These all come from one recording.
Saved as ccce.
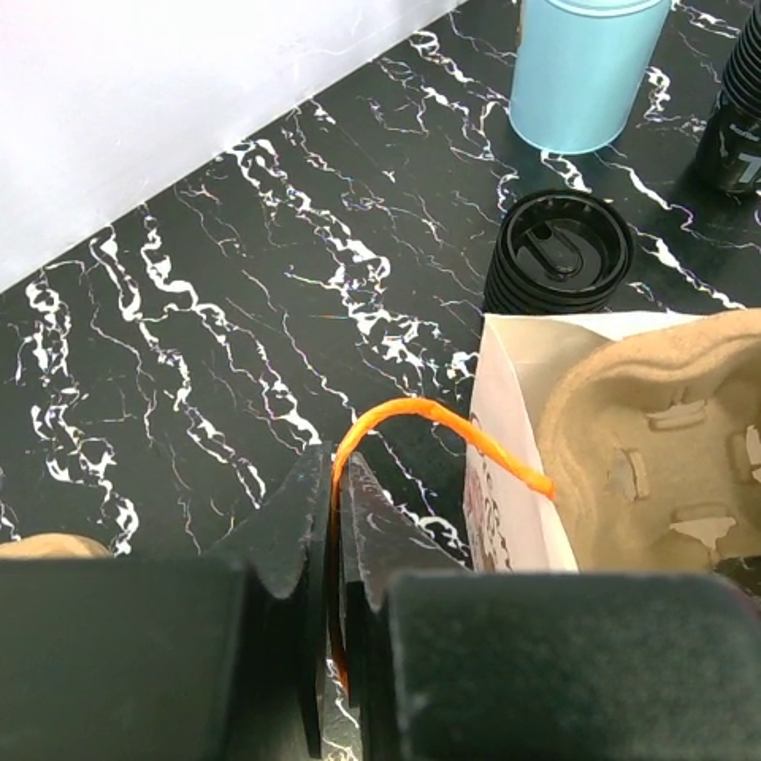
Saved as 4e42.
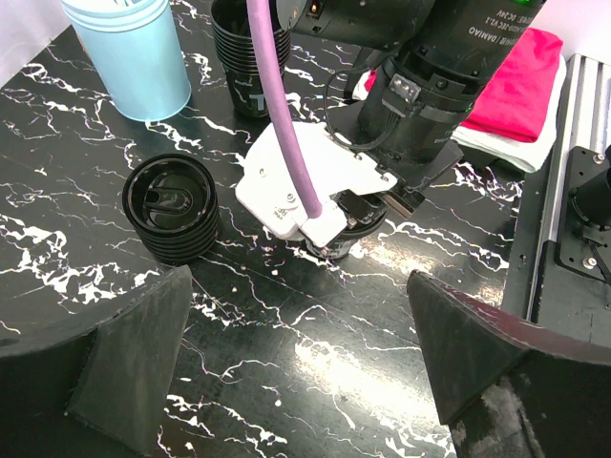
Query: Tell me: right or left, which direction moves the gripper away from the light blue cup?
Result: right
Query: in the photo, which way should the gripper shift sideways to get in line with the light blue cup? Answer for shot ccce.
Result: right
